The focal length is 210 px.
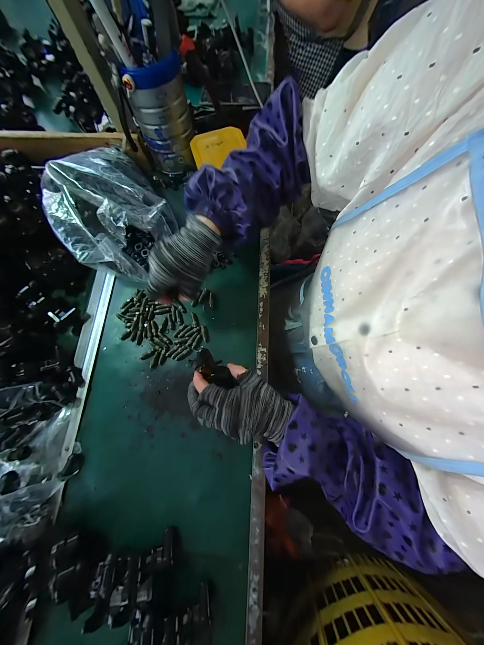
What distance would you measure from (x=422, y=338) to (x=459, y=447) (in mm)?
86

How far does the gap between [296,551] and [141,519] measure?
532 mm

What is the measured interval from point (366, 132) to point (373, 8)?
904mm

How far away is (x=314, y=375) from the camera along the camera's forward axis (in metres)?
0.355

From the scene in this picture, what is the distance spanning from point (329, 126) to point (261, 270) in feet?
0.679

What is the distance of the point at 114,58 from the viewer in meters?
0.294

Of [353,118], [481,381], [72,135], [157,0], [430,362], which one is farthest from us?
[72,135]

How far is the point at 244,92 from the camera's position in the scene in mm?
493

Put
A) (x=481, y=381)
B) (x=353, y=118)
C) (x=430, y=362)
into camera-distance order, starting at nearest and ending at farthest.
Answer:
1. (x=481, y=381)
2. (x=430, y=362)
3. (x=353, y=118)

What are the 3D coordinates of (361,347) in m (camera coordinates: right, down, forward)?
(0.123, 0.026, 0.213)

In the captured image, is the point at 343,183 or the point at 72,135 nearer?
the point at 343,183

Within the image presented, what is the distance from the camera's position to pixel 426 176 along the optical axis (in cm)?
16.3

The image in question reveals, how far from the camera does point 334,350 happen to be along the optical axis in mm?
253

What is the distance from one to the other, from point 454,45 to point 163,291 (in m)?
0.305

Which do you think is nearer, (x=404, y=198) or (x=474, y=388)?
(x=474, y=388)

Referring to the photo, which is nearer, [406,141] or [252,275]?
[406,141]

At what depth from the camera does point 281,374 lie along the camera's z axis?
0.450 meters

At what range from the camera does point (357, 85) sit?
19.1 cm

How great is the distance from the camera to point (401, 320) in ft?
0.596

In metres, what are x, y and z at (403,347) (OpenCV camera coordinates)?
(0.145, 0.022, 0.184)

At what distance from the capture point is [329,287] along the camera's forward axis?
25.3 centimetres

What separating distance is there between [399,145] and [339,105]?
0.272 feet

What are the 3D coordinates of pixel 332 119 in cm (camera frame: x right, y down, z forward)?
(9.1, -20.4, 20.7)
